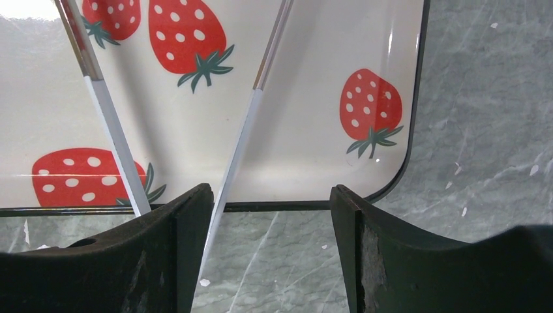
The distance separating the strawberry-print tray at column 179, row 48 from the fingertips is 11.0 centimetres.
